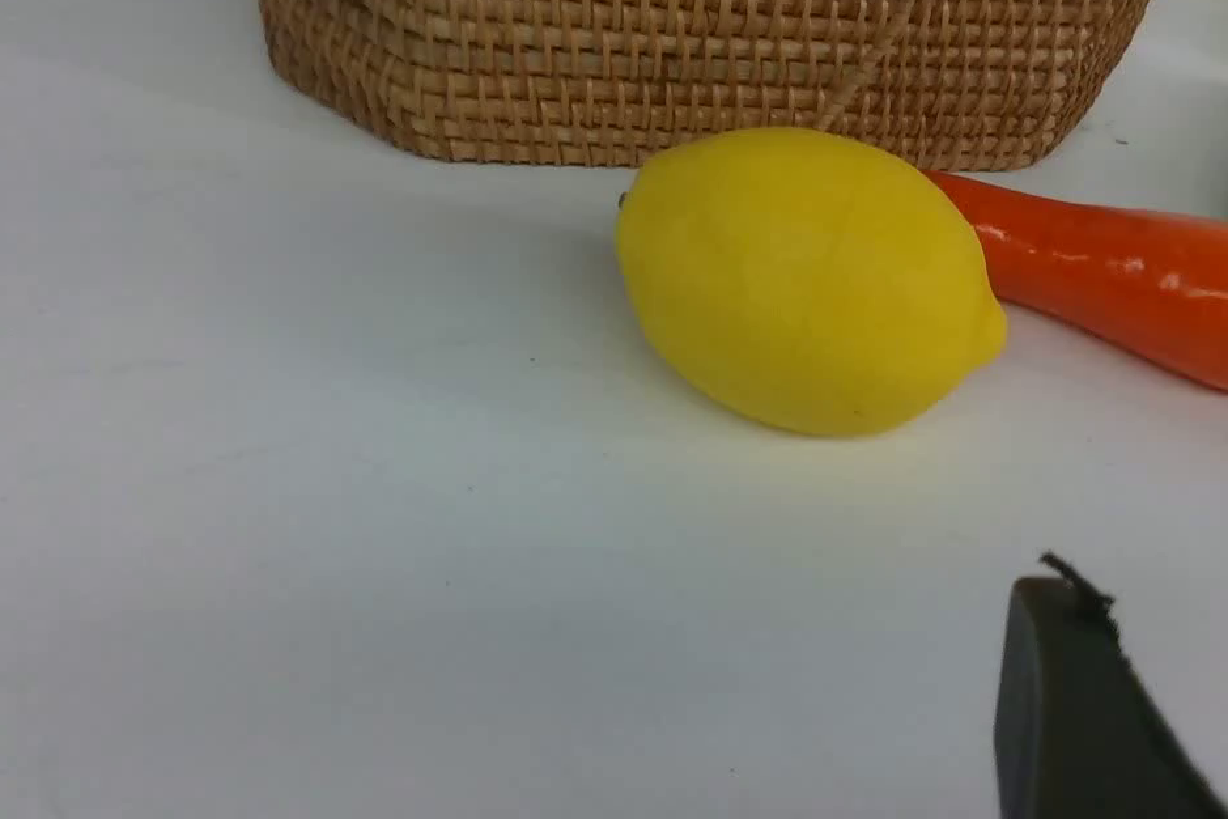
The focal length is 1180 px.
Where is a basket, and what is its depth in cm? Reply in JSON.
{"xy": [678, 7], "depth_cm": 29.3}
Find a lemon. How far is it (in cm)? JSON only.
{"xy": [807, 276], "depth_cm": 23.9}
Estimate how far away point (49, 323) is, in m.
0.25
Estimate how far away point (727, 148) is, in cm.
25.4
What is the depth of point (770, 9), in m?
0.30
